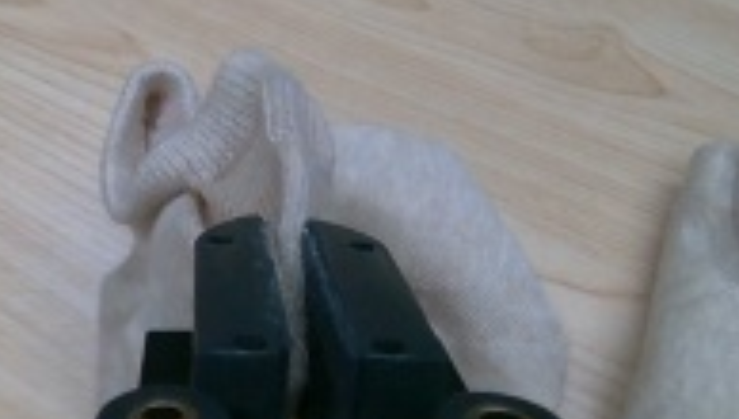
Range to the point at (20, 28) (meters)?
0.226 meters
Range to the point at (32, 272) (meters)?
0.182 meters
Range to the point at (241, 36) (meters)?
0.233 meters
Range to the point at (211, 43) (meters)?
0.230 meters
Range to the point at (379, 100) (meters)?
0.225 meters
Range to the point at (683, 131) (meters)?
0.231 meters
